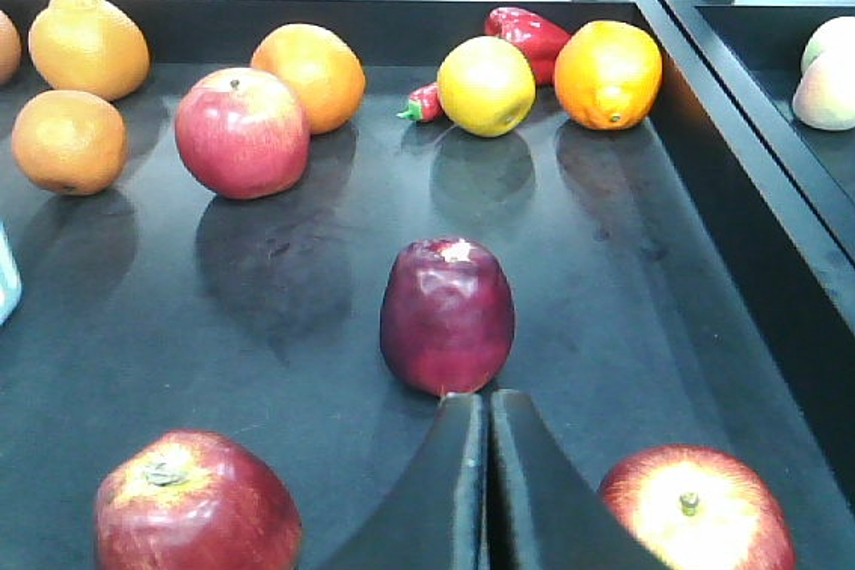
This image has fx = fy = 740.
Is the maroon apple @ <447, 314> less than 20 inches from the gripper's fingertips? yes
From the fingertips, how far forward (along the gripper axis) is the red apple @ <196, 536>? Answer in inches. approx. 5 inches
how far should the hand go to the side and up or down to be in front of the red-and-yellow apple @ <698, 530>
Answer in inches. right: 3 inches, then down: 5 inches
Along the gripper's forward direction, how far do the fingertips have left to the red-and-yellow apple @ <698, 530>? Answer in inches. approx. 5 inches
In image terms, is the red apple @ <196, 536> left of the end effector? yes
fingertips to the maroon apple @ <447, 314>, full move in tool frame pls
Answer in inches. left: 1 inch, then down: 4 inches, then forward: 9 inches
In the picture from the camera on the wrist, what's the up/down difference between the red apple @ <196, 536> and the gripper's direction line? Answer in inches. down: 5 inches
